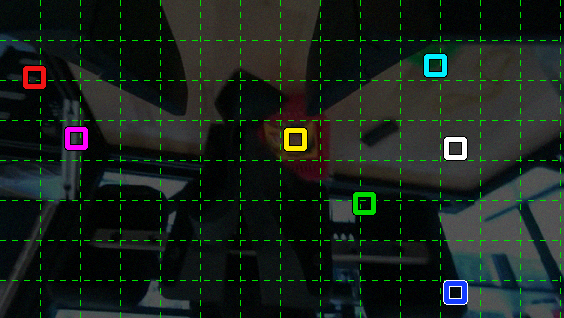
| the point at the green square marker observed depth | 17.0 centimetres |
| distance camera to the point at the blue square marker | 13.2 centimetres |
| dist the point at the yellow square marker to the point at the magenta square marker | 33.1 centimetres |
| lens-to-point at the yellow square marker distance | 45.6 centimetres |
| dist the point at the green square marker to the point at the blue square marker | 5.8 centimetres |
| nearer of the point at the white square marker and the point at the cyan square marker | the point at the cyan square marker |
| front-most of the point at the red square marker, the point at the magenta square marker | the point at the magenta square marker |
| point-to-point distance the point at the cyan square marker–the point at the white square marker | 26.5 centimetres |
